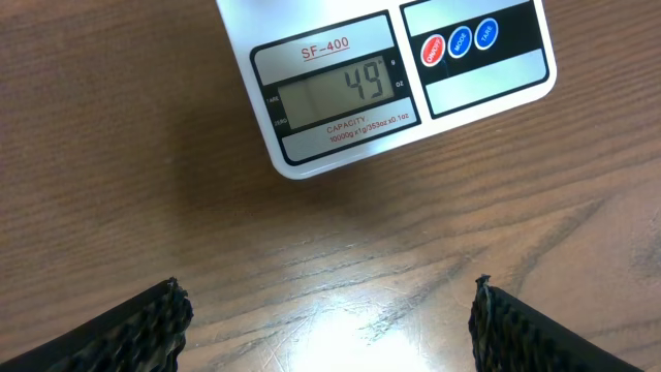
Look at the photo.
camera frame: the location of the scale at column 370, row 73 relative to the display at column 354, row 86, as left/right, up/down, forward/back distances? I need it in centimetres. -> Right: 0.7 cm, up: 0.6 cm, forward: 0.1 cm
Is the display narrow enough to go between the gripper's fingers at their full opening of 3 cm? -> Yes
